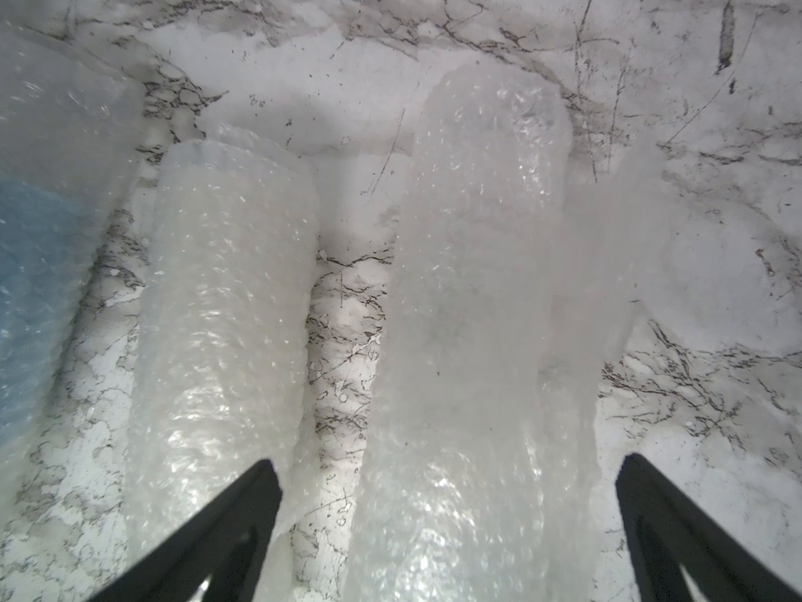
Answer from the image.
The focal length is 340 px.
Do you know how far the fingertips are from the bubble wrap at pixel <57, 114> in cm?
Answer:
around 23.5 cm
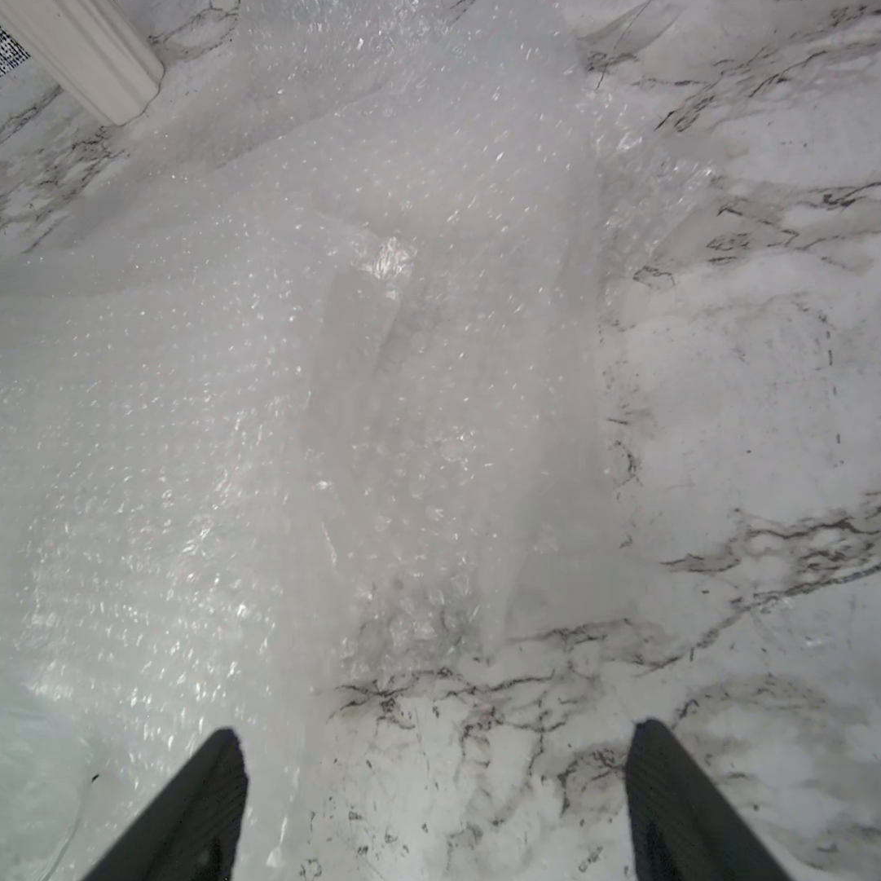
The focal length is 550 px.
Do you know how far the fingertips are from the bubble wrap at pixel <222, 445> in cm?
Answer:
around 19.6 cm
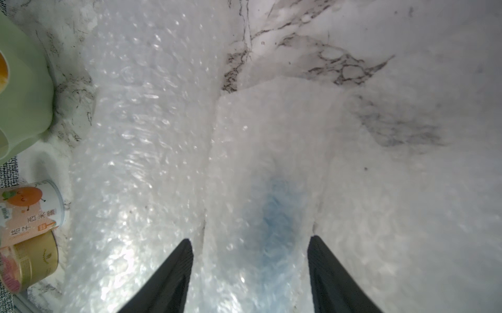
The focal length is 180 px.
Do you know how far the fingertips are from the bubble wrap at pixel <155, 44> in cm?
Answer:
around 11.8 cm
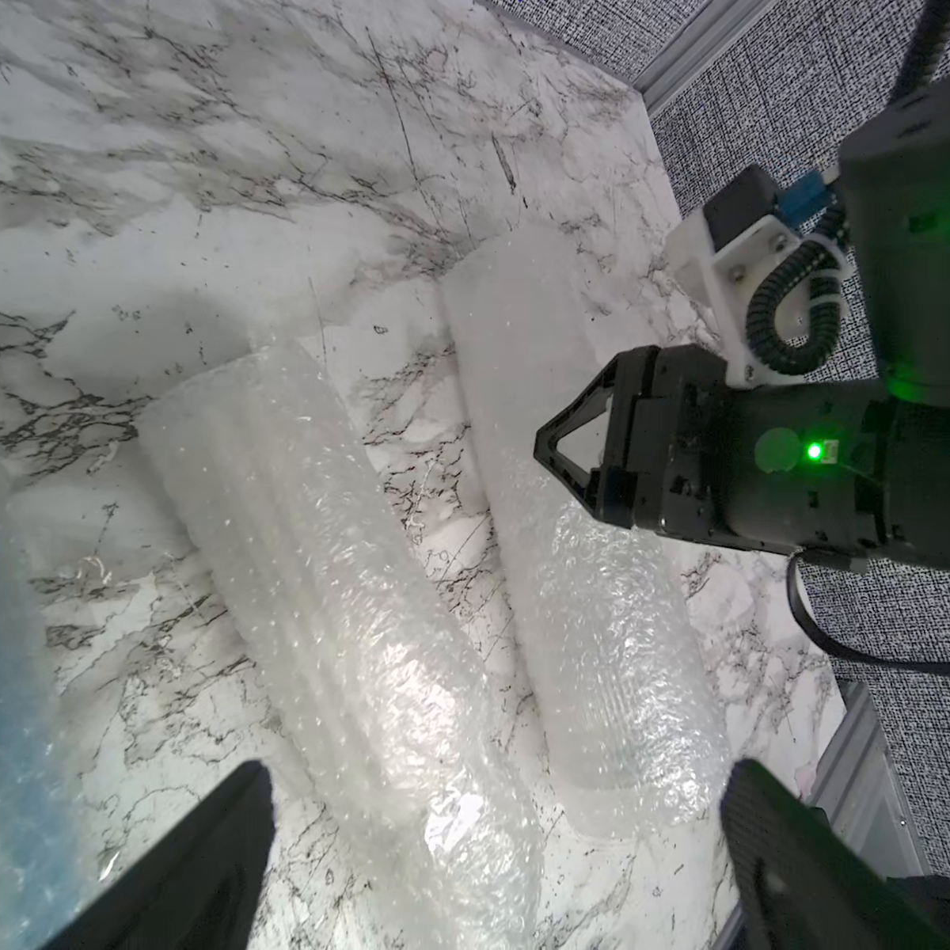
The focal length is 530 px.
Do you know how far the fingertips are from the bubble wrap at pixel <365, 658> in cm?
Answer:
around 10.3 cm
